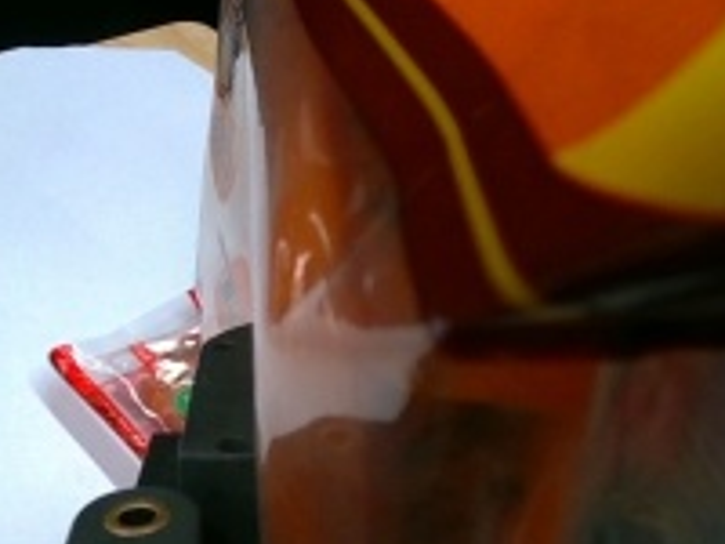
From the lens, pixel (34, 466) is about 339 mm away.
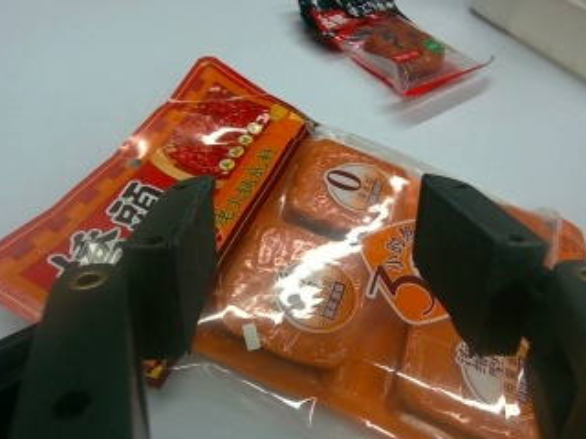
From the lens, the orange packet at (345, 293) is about 170 mm away.
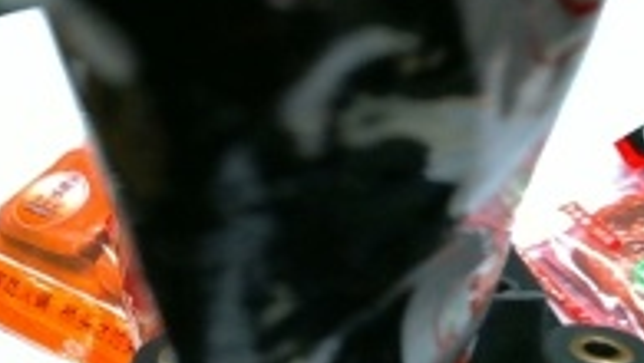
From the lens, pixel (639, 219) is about 288 mm away.
